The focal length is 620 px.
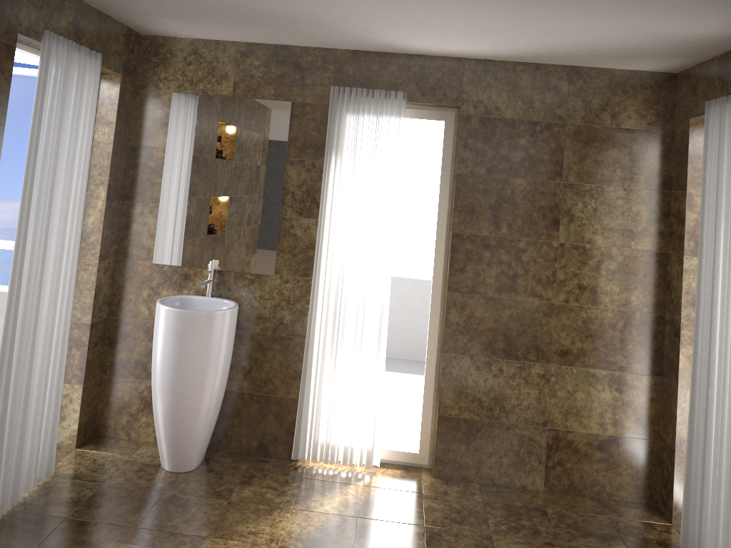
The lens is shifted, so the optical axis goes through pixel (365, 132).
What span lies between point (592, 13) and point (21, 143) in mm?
3242

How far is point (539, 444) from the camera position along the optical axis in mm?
3580

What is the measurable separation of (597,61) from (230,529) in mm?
3100

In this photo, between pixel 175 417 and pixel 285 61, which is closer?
pixel 175 417

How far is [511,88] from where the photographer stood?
149 inches

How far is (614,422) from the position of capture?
11.7 feet

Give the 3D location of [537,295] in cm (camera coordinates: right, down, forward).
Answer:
(102, 97, 365)

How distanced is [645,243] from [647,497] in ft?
4.69

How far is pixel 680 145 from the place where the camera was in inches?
141

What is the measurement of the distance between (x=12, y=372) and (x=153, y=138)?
1.53m

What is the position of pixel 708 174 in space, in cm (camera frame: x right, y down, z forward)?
(175, 22, 314)

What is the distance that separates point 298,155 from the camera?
3830 mm

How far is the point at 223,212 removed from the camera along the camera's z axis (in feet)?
12.5

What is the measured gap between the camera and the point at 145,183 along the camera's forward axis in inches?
153

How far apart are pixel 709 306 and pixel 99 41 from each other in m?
3.48

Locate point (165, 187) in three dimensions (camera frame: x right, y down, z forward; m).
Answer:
(-1.25, 0.35, 3.86)

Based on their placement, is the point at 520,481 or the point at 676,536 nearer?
the point at 676,536

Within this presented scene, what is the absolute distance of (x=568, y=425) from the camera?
3577 mm

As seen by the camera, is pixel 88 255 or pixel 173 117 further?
pixel 173 117

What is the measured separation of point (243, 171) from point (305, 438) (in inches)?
63.7

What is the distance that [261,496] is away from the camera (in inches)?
127
